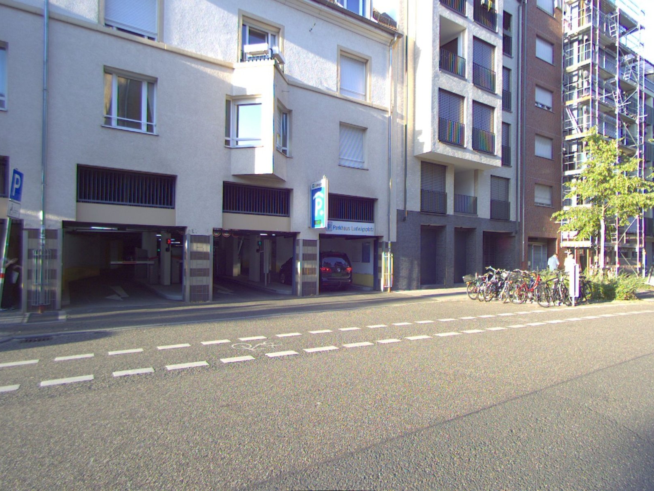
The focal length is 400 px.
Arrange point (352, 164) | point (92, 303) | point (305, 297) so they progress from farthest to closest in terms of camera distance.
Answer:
point (352, 164)
point (305, 297)
point (92, 303)

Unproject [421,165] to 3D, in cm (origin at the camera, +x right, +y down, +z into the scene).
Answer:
(435, -351, 1846)

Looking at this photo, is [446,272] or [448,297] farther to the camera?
[446,272]

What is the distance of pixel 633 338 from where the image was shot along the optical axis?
23.1ft

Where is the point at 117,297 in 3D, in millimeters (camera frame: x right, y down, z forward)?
(-6580, 1574, 12787)

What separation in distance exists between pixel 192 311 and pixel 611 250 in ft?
82.2

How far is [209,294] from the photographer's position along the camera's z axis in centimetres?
1379

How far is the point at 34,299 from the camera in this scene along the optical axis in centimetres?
1040

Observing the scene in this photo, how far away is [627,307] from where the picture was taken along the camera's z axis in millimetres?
11273

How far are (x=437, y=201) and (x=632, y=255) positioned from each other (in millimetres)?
21974

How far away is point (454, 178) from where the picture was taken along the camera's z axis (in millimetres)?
21436

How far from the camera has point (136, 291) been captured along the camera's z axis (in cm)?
1472

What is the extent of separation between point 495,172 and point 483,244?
4.03 m

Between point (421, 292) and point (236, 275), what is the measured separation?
9.05 meters

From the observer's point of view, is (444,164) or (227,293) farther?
(444,164)

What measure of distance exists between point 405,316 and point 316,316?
88.4 inches

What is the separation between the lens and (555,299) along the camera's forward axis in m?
13.0

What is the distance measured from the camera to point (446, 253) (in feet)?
62.7

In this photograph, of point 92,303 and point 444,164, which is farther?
point 444,164

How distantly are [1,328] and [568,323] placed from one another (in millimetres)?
11905

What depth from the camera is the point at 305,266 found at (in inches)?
584

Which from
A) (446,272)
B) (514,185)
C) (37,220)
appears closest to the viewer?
(37,220)

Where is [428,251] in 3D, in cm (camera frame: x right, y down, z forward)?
(494, 25, 1937)
